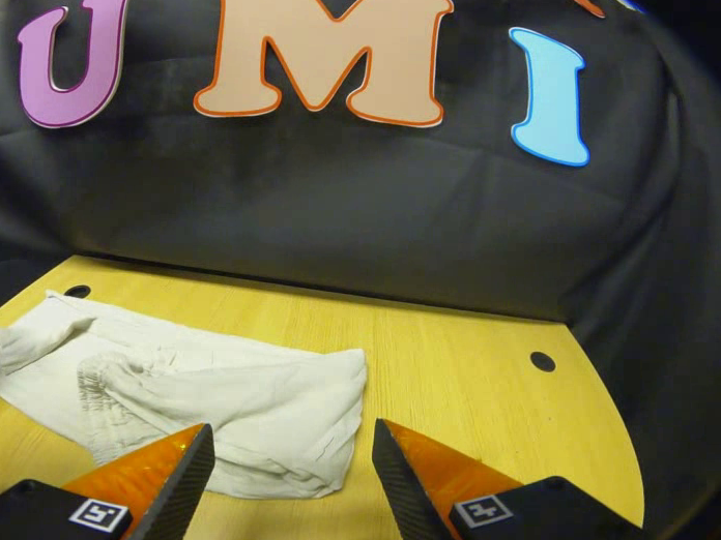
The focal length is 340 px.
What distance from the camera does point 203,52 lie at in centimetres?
30.1

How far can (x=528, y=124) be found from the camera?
393 millimetres

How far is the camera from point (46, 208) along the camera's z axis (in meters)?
0.416

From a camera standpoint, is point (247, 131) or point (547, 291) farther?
point (547, 291)

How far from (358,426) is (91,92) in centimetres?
63.2

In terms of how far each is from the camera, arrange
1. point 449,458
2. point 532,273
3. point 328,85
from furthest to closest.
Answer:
point 532,273 → point 328,85 → point 449,458

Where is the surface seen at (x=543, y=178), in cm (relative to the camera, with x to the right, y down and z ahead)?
(29.0, -16.2, 44.1)

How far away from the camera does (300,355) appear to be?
0.427 metres

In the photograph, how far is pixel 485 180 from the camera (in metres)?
0.447

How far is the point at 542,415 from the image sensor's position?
0.395m

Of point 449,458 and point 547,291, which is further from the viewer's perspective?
point 547,291

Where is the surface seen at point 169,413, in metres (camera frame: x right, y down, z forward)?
(-0.194, 0.171, 0.273)

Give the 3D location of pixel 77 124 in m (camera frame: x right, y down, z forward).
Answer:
(-0.414, -0.276, 0.322)

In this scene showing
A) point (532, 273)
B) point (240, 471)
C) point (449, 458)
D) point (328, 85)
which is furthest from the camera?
point (532, 273)

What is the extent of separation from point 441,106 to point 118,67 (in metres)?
0.444

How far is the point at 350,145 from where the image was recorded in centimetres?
41.4

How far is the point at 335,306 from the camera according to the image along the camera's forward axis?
56.5cm

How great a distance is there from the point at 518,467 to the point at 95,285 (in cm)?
77.8

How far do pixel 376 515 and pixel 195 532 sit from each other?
17.5cm

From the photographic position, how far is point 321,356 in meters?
0.404

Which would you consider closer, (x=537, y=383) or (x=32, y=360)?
(x=32, y=360)

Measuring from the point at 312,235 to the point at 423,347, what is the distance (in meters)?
0.264

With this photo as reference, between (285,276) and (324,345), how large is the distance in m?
0.162
